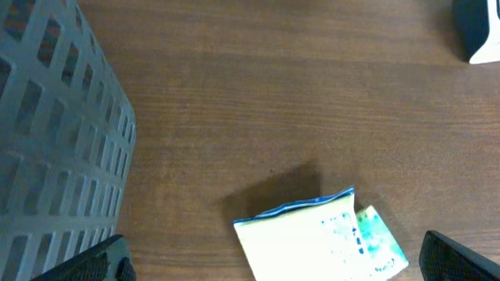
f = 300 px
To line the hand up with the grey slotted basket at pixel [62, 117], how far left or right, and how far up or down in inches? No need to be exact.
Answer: left by 5 inches / up by 0 inches
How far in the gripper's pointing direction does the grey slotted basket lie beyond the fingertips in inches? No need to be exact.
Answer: approx. 4 inches
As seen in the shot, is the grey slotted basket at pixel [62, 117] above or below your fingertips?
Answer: above
